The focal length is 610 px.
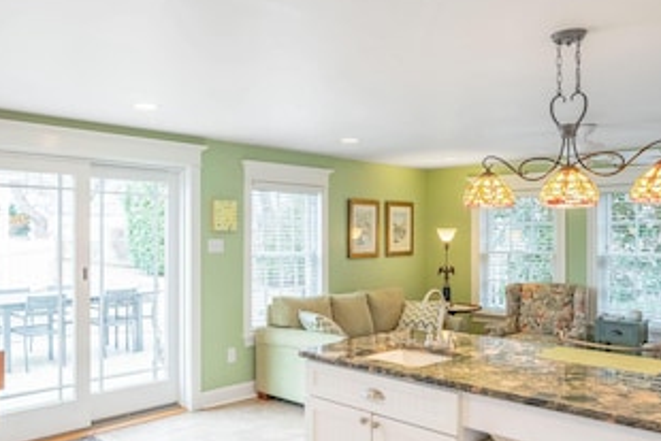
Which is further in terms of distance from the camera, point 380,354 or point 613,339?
point 613,339

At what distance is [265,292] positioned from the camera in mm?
5505

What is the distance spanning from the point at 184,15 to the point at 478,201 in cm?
158

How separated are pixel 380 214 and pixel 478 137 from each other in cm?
185

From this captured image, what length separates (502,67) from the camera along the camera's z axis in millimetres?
3049

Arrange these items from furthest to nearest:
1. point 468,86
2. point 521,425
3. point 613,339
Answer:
point 613,339
point 468,86
point 521,425

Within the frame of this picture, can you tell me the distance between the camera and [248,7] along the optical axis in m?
2.20

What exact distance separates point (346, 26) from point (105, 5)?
2.95ft

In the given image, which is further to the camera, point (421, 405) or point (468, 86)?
point (468, 86)

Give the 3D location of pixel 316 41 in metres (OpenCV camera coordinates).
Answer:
(-0.07, -0.74, 2.59)

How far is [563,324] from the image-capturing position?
19.5 ft

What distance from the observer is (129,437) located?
162 inches

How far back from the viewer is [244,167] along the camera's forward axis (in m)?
5.25

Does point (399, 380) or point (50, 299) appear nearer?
point (399, 380)

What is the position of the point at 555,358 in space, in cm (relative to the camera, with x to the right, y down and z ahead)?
(97, 61, 270)

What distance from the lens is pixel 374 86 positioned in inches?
133

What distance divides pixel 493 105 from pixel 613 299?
3.09 metres

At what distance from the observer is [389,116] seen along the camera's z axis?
4205 mm

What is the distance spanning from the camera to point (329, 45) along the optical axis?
8.71 feet

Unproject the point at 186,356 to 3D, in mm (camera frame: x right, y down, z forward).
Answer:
(-1195, 1128, 4842)

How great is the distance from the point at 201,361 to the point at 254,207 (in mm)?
1428

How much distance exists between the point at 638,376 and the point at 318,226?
388cm

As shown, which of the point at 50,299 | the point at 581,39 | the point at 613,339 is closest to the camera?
the point at 581,39
